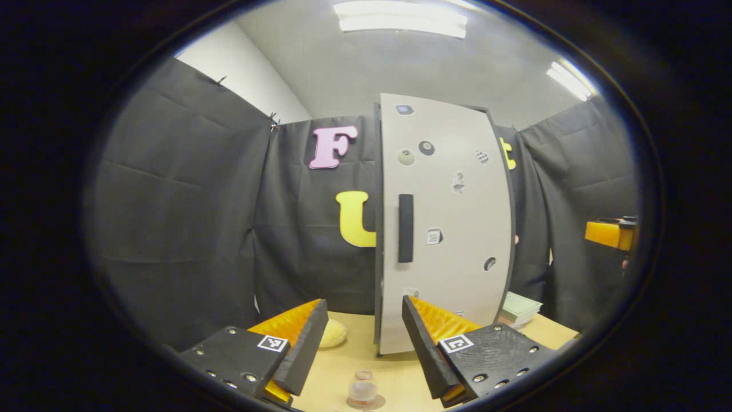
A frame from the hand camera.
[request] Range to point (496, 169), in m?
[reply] 0.391 metres.
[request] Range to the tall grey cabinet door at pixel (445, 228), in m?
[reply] 0.386 metres.
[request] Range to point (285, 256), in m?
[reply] 0.878 metres.
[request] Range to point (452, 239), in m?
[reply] 0.380 metres.
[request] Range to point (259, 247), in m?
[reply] 0.879 metres.
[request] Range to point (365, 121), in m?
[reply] 1.091 metres.
